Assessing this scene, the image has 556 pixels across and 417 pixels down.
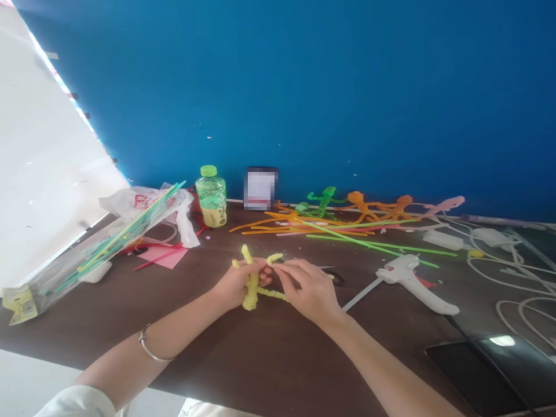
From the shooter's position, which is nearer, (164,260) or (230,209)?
(164,260)

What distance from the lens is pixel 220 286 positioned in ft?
0.925

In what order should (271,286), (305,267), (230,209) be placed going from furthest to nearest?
(230,209) → (271,286) → (305,267)

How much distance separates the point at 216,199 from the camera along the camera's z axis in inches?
14.54

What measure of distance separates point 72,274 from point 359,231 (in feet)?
2.085

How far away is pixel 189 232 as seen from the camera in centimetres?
35.3

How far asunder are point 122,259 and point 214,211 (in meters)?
0.247

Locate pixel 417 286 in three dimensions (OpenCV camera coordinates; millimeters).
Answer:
(234, 182, 406)

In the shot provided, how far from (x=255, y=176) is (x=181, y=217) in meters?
0.230

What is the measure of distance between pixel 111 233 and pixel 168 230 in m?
0.130

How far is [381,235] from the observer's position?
0.525m

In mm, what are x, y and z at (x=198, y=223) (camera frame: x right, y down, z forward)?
(-206, 54, 451)

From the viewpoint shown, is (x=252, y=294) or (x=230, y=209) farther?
(x=230, y=209)

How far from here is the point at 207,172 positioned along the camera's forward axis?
323 millimetres

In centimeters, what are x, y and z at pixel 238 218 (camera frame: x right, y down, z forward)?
(-10.6, 3.8, 49.9)

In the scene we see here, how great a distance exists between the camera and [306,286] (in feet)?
0.896

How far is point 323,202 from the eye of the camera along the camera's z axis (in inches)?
21.29

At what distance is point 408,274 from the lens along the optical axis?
0.422 meters

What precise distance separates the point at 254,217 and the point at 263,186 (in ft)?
0.393

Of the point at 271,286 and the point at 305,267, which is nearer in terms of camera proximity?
the point at 305,267

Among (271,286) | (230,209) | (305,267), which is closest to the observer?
(305,267)

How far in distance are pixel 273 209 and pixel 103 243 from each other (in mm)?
432

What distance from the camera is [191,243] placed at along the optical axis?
0.359m
